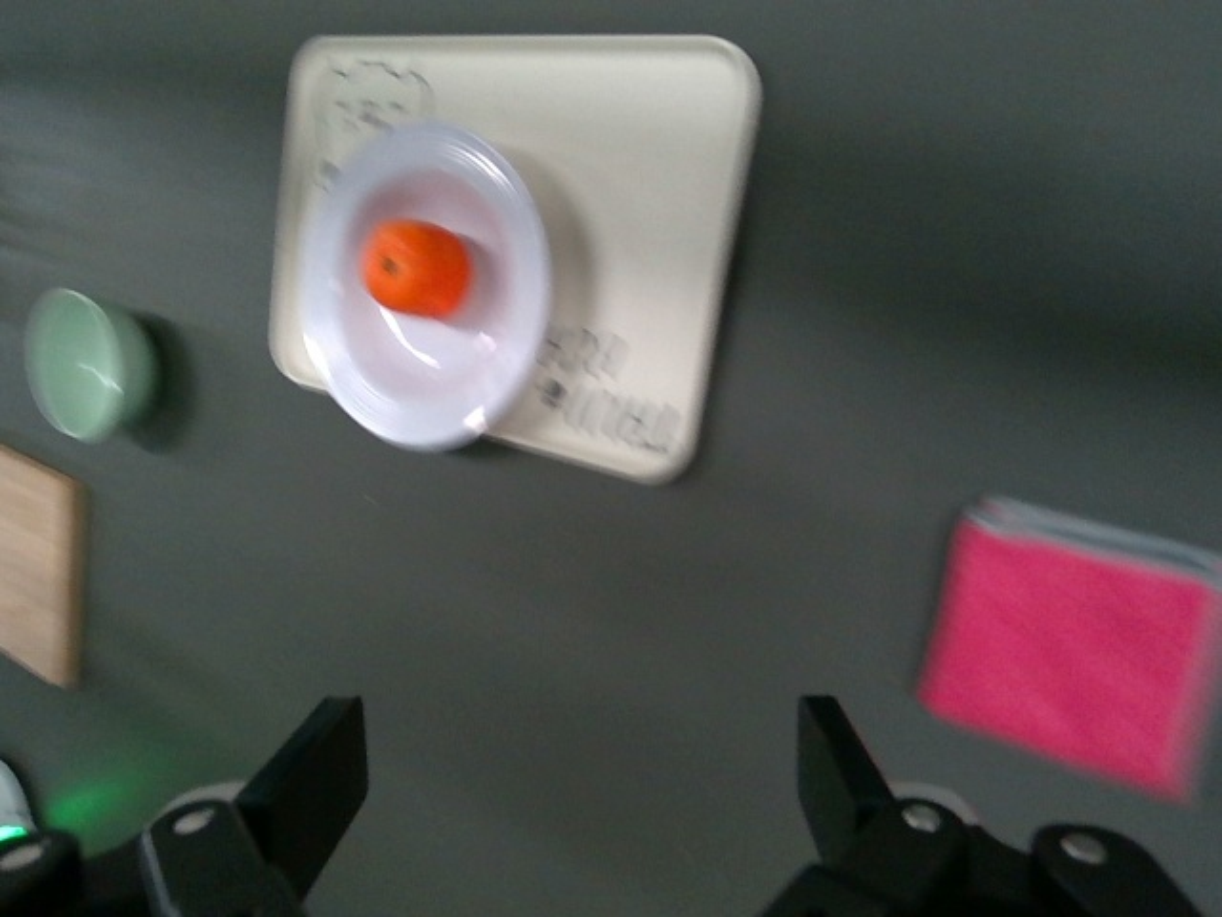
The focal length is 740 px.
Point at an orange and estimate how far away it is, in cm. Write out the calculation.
Location: (413, 262)
Opposite edges: (364, 260), (469, 275)
Size in pixels = √((469 - 364)² + (275 - 260)²) = 106 px
True size ≈ 6.9 cm
Distance = focal length × true size / size in pixels = 740 × 6.9 / 106 = 48.2 cm
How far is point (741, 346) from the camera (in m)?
0.445
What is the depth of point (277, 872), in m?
0.094
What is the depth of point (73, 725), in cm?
84.8
